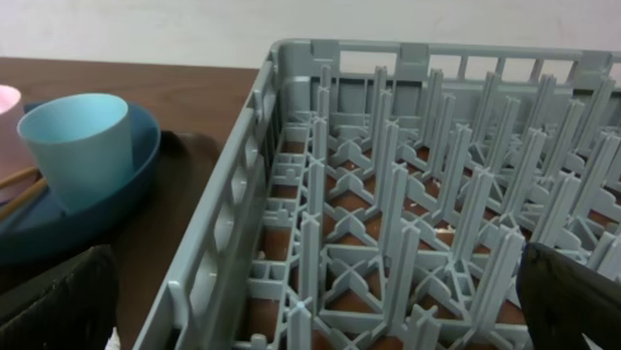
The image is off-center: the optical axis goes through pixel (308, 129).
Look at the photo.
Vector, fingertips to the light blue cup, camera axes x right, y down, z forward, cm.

(-20.0, -3.8, 23.0)

